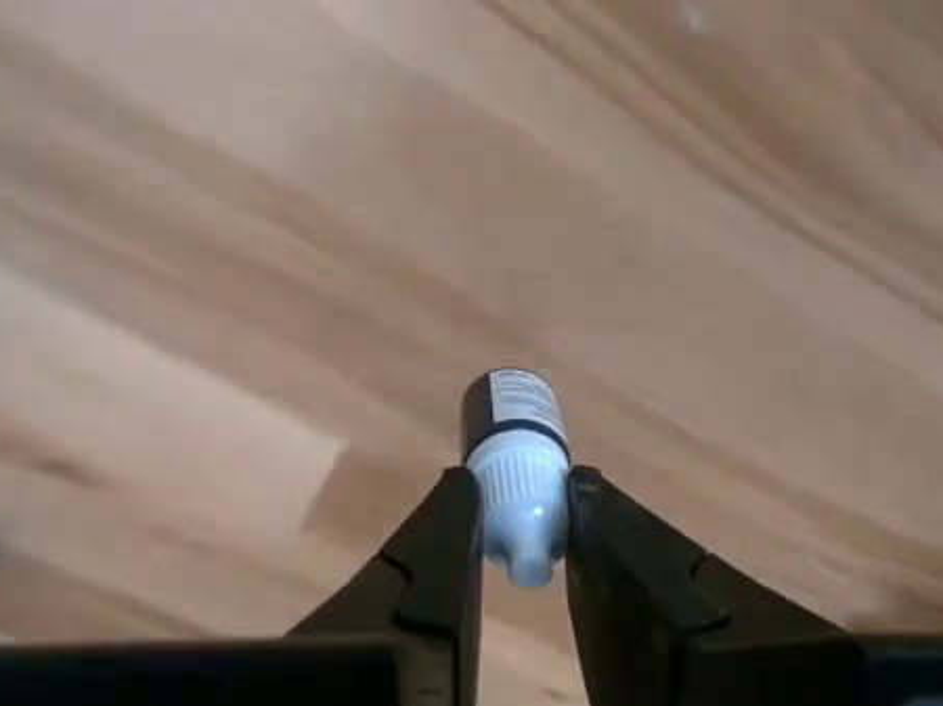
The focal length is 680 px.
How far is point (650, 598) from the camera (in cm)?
6.5
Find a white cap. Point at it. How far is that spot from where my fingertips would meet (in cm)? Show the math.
Where the fingertips would meet: pixel (524, 496), depth ≈ 10.9 cm
White cap: pixel (518, 459), depth ≈ 10.2 cm
Ahead = object depth − fingertip depth = 10.2 − 10.9 = -0.7 cm
Right of the fingertips ≈ -0.2 cm
Down from the fingertips ≈ -0.7 cm
Distance = √(ahead² + right² + down²) = √((-0.7)² + (-0.2)² + (-0.7)²) = 1.0 cm
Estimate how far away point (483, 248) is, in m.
0.148
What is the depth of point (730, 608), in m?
0.062
